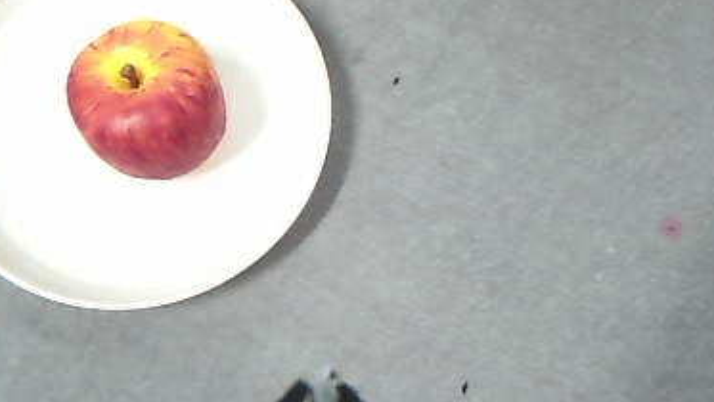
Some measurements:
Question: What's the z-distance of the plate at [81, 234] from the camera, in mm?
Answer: 435 millimetres

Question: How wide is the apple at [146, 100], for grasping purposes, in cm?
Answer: 6.7 centimetres

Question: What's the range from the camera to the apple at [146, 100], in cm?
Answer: 38.7 centimetres

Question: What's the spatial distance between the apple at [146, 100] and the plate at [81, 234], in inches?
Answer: 3.5 inches

